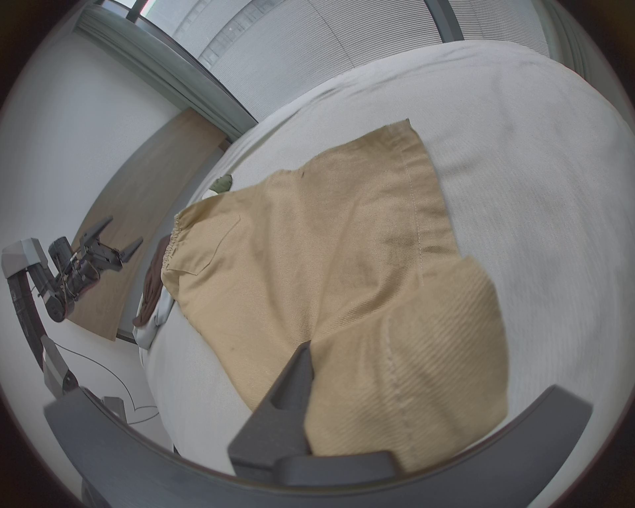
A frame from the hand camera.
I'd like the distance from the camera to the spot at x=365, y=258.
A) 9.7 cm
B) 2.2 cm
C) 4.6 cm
A
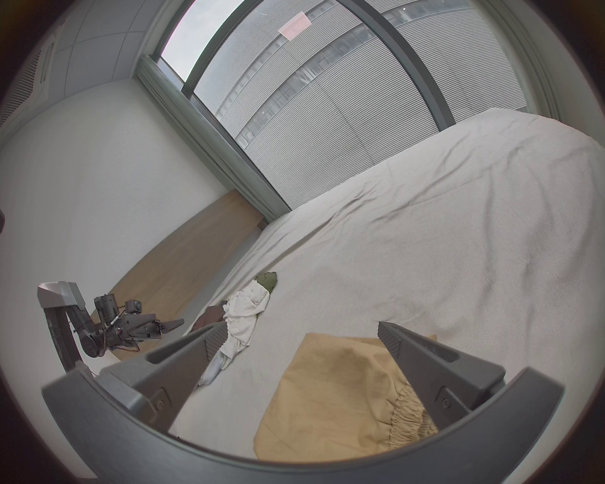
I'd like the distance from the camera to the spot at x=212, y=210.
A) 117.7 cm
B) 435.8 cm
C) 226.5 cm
A
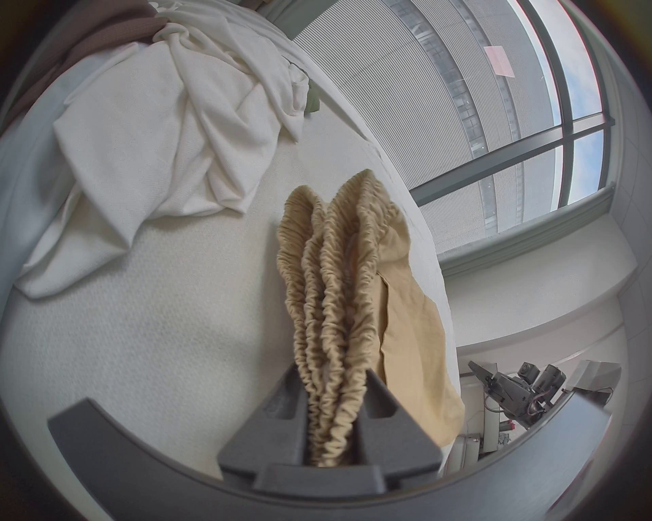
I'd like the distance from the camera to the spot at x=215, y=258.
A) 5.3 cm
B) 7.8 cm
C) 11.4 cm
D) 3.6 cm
B
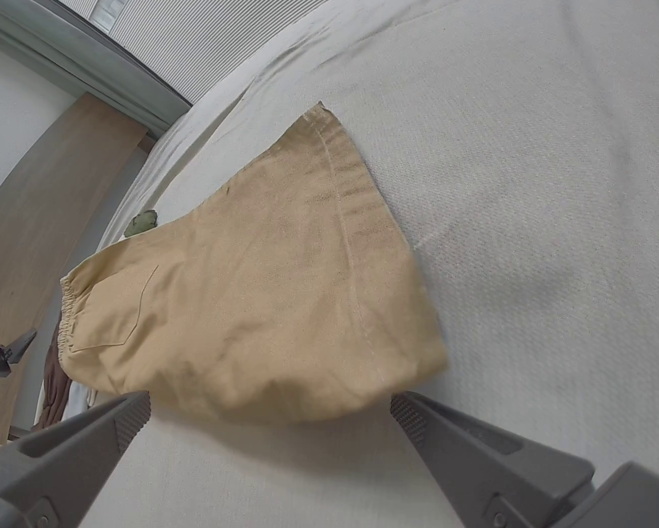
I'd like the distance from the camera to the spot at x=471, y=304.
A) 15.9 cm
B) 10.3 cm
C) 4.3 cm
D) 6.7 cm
B
